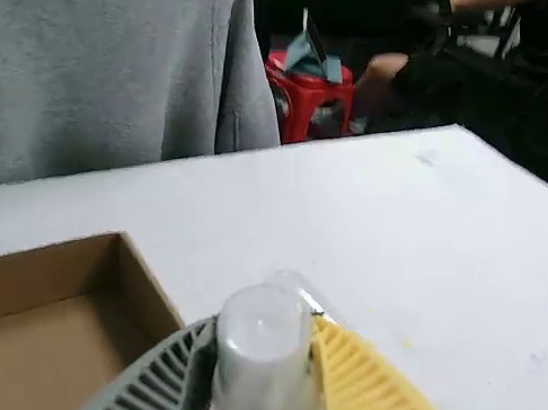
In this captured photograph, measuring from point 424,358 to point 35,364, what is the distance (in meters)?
0.273

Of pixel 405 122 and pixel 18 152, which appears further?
pixel 405 122

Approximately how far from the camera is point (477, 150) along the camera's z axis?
0.670m

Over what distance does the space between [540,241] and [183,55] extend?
0.427m

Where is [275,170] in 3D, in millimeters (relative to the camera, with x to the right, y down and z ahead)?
(2, -37, 557)

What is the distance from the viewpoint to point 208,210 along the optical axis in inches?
18.96

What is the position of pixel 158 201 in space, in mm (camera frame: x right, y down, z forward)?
(-109, -4, 480)

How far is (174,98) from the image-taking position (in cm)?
57.8

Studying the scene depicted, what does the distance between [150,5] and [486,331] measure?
425 mm

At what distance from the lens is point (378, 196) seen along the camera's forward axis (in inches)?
21.59

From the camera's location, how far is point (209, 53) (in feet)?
1.928

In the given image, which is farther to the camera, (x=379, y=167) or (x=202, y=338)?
(x=379, y=167)

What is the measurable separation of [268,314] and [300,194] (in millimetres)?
411

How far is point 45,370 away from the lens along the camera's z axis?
0.320 m

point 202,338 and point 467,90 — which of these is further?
point 467,90

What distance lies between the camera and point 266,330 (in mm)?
116

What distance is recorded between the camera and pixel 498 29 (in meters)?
2.247
